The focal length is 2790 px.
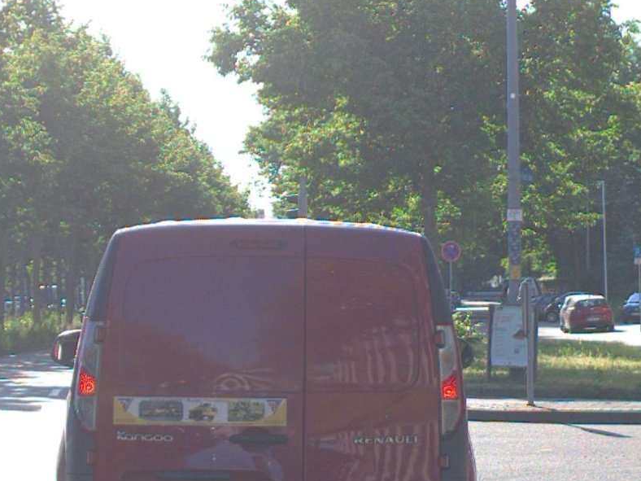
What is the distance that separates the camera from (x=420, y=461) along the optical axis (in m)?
11.0

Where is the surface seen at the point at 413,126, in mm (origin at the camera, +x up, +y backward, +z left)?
(2107, -51788, -1726)

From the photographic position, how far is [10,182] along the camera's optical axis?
2497 inches

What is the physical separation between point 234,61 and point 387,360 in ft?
149

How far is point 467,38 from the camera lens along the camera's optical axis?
2059 inches

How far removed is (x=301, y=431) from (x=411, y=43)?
139 ft

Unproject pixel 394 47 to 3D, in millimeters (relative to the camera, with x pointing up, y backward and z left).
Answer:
(3640, -53081, -1419)

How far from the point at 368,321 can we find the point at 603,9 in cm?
4197

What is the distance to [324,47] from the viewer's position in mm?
52014

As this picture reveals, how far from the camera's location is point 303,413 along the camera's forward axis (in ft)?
36.0

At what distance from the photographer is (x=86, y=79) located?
74.7m

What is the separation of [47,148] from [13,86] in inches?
63.9

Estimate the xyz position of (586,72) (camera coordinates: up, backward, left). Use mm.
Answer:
(3285, -54578, -5214)

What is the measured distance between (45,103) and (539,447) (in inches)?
1650

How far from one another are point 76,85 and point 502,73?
24.1 metres

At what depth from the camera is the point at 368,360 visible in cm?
1103

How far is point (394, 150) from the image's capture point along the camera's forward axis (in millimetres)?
56336

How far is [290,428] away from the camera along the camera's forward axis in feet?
36.1
